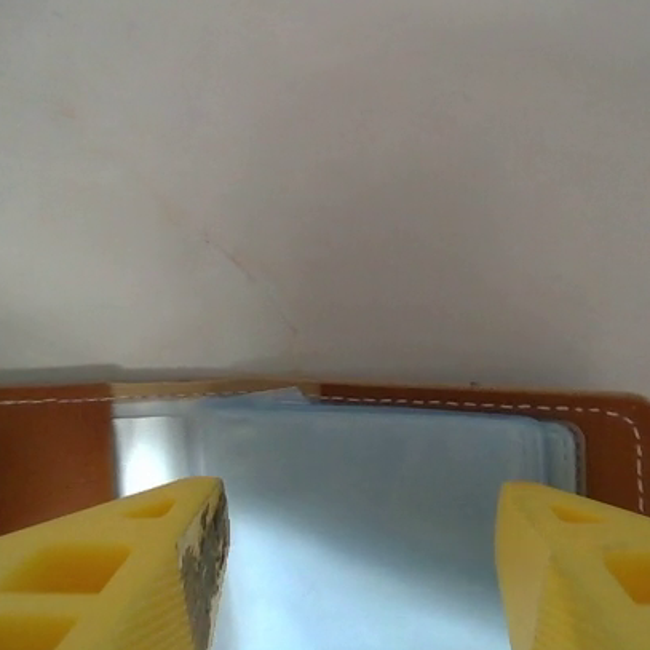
- Within 3 cm, is the end effector aimed at the grey-blue pocket at pixel (x=356, y=492)?
- Yes
- What's the remaining forward stroke to the grey-blue pocket at pixel (x=356, y=492)?
- 2.0 cm
